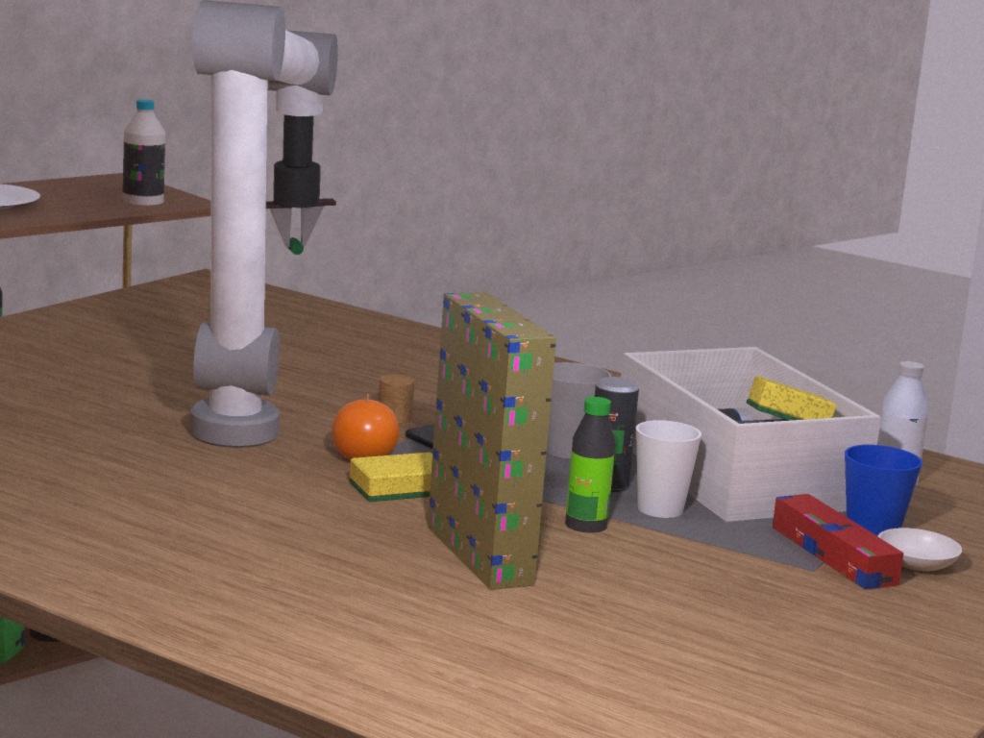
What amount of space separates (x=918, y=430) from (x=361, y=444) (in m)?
0.704

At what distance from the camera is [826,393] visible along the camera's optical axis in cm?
240.9

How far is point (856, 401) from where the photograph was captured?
5.172 meters

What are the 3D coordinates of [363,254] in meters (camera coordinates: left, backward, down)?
(0.372, -5.540, -0.333)

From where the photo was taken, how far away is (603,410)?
217.4cm

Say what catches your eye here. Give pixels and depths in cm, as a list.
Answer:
- box (491, 437): 200.0 cm

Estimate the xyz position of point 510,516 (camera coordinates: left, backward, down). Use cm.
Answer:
(-2.0, -200.7, 15.5)

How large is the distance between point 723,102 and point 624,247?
62.6cm

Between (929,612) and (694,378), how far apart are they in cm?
58.6

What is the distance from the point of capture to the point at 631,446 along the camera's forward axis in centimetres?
233.2

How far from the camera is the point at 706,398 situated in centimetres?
256.2

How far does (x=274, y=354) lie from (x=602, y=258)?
390.8 cm

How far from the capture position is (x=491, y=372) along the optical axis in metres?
1.992

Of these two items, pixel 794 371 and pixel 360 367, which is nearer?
pixel 794 371

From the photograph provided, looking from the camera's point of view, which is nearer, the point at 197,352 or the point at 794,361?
the point at 197,352

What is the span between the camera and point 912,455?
228.1 centimetres

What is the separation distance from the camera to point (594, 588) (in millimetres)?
2049

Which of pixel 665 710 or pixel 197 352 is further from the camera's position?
pixel 197 352
